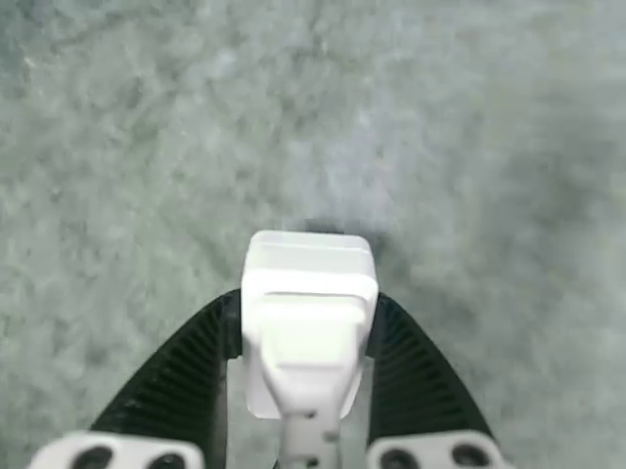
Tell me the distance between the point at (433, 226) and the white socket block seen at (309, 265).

42mm.

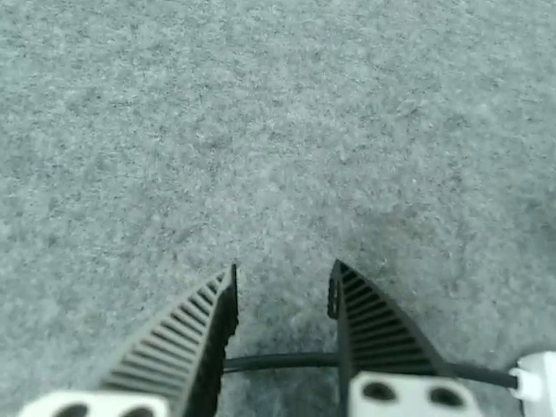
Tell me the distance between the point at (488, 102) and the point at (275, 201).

160mm.

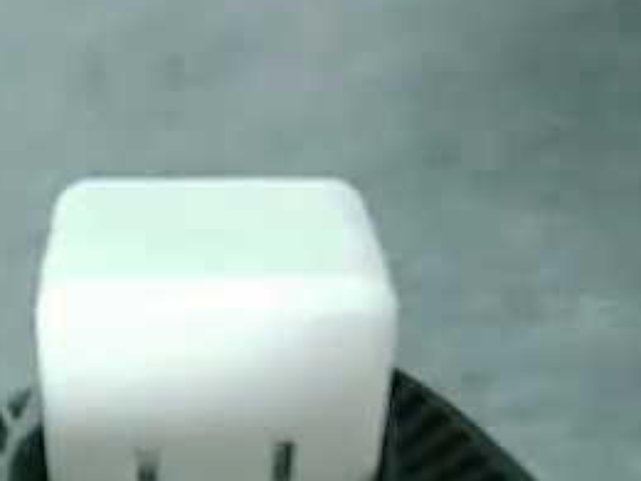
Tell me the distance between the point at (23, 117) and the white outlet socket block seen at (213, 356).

224mm.

